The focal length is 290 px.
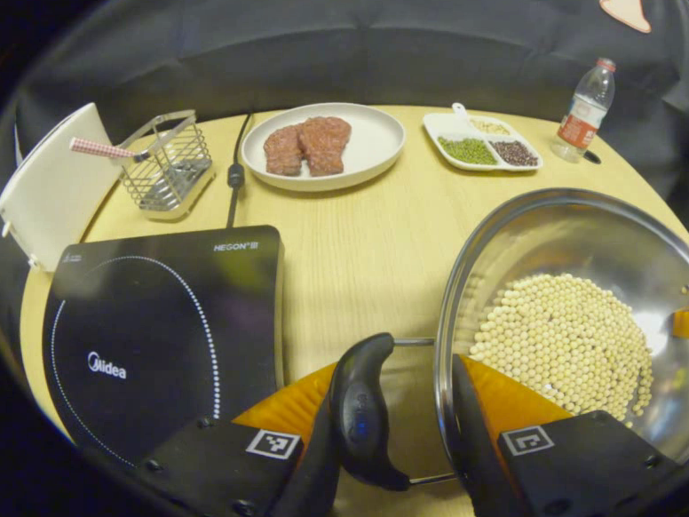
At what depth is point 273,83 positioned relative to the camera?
0.395m

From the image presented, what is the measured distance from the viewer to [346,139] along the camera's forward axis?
338mm

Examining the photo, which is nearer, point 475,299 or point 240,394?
point 240,394

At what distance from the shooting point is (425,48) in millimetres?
329

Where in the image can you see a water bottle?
[578,116]

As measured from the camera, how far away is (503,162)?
29.6 centimetres

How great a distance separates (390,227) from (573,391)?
224mm

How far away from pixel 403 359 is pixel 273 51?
1.673ft

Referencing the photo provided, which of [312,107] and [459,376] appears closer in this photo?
[459,376]

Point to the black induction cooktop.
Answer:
[156, 333]

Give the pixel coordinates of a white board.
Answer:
[54, 186]

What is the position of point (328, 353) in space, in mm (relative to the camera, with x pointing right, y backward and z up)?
(-14, -192, -77)

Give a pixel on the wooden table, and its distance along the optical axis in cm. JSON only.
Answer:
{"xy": [360, 244], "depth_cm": 24.8}

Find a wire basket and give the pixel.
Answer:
[170, 165]

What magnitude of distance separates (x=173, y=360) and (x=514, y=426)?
16.7 centimetres

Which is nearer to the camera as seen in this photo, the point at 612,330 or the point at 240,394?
the point at 240,394

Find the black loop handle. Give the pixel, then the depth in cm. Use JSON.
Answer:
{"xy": [360, 409], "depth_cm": 9.5}

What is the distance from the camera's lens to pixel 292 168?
0.302 meters

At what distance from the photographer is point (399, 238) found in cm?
25.0

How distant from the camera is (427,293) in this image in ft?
0.706

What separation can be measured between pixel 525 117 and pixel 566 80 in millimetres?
144

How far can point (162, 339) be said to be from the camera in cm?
13.9

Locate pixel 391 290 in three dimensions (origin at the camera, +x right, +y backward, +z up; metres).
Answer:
(0.036, -0.220, -0.028)
